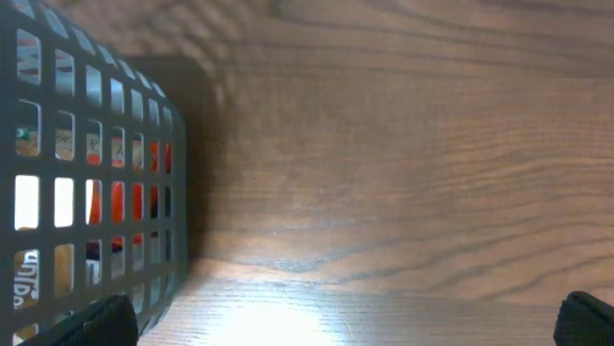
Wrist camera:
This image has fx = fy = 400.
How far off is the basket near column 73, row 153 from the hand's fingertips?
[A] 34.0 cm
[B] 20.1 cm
[B] 20.1 cm
